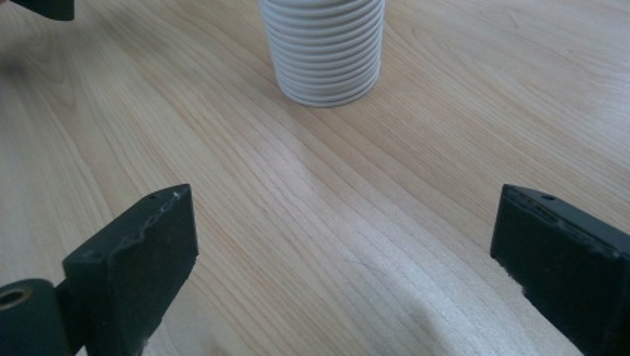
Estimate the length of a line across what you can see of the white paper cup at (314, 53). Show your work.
Actual size ≈ 6.6 cm
Opposite edges: (271, 53), (379, 53)
Apparent size = 379 − 271 = 108 px
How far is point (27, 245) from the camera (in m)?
0.18
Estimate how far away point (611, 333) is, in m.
0.06
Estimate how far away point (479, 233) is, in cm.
15.6
